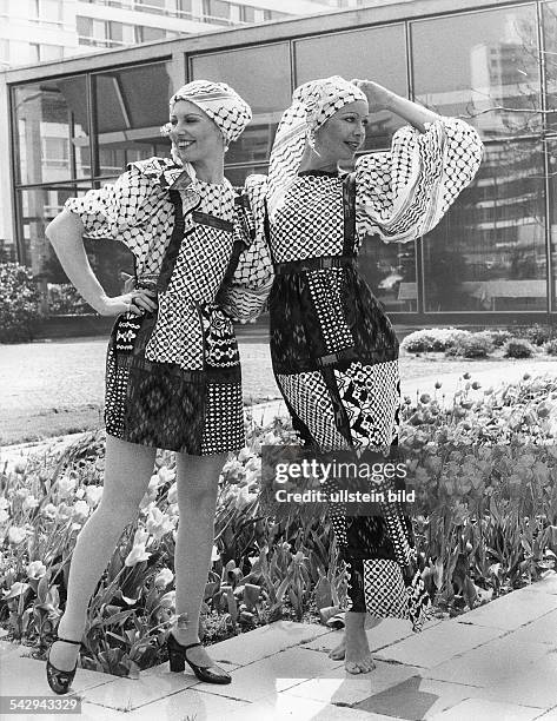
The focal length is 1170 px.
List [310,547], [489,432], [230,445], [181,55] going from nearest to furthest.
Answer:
[230,445]
[310,547]
[489,432]
[181,55]

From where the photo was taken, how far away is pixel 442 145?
131 inches

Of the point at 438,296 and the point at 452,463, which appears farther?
the point at 438,296

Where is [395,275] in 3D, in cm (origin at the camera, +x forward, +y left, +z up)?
(885, -88, 65)

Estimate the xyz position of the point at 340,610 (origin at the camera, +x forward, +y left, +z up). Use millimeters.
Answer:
(3891, -208, -832)

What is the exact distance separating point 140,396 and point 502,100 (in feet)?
21.1

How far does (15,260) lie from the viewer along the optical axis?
8.46 metres

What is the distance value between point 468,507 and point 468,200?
5.12 metres

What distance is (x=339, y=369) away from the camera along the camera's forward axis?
11.0 feet

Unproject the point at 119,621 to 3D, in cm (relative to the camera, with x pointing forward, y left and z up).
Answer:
(359, 49, -80)

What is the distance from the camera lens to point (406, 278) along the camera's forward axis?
893 cm

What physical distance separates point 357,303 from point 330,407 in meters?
0.31

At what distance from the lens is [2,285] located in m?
8.65

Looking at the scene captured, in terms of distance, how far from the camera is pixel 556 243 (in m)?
9.16

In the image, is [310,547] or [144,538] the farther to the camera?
[310,547]

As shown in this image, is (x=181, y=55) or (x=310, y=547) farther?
(x=181, y=55)

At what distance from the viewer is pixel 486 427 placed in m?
6.02

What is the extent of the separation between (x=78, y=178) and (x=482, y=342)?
334cm

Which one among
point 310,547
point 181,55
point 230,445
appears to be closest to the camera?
point 230,445

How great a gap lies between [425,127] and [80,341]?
5.32m

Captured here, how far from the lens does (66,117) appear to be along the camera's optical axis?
9281 millimetres

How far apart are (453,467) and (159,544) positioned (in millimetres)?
1263

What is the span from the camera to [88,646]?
3.49 metres
